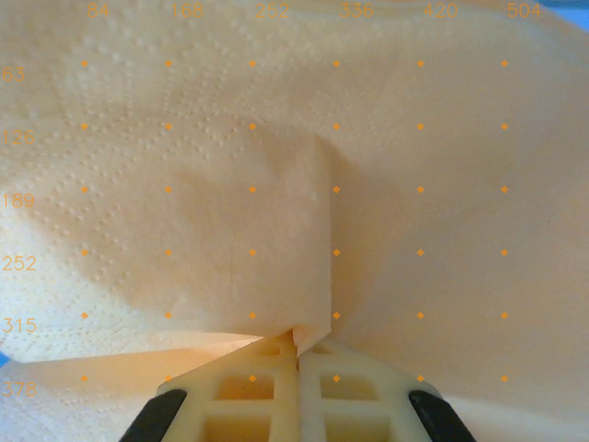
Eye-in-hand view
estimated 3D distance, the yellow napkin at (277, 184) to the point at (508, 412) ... 10.3 cm
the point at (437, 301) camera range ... 10.6 cm
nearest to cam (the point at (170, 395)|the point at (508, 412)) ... The point at (170, 395)
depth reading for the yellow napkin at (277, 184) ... 8.0 cm
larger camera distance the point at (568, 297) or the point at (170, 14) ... The point at (568, 297)
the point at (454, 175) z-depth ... 9.4 cm
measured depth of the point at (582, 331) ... 10.9 cm
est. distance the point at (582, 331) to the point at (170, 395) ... 11.9 cm
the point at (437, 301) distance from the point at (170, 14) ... 9.8 cm
